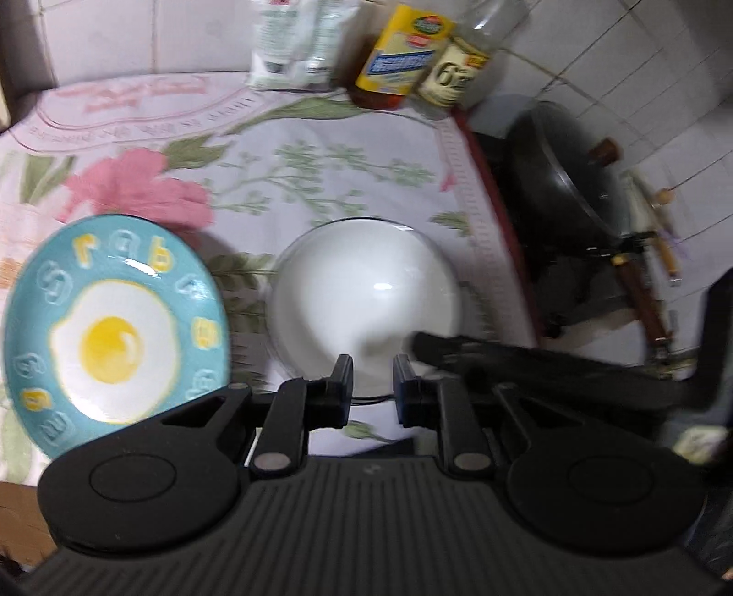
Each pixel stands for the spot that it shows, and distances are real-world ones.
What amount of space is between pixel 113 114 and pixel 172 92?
0.08 m

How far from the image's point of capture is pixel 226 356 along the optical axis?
21.5cm

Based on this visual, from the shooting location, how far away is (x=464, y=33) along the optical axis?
0.32 meters

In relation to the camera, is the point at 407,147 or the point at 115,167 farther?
the point at 407,147

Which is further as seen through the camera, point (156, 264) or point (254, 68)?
point (254, 68)

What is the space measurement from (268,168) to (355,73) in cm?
17.9

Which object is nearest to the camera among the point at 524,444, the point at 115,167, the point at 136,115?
the point at 524,444

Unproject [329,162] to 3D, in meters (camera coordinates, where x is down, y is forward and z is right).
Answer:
(-0.131, 0.356, -0.044)

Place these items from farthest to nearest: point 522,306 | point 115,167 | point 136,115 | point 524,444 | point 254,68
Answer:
1. point 522,306
2. point 254,68
3. point 136,115
4. point 115,167
5. point 524,444

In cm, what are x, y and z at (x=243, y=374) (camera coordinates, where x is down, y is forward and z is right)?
(7.4, 25.7, -10.2)

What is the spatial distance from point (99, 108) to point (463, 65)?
17.51 inches

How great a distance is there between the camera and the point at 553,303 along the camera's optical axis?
1.721ft

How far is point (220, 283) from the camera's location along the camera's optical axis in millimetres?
273

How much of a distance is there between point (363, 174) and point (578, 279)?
48.9cm

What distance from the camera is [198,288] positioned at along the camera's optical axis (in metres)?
0.23

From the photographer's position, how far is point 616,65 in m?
0.40

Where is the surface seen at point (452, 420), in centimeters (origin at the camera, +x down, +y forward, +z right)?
(3.3, 7.6, 2.0)

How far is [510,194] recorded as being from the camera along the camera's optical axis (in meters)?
0.45

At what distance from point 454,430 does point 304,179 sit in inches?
12.27

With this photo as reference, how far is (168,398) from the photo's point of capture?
8.17 inches

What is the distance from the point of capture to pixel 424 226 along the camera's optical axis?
0.38m

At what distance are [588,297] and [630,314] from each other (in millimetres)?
385

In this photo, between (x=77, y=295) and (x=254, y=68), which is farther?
(x=254, y=68)
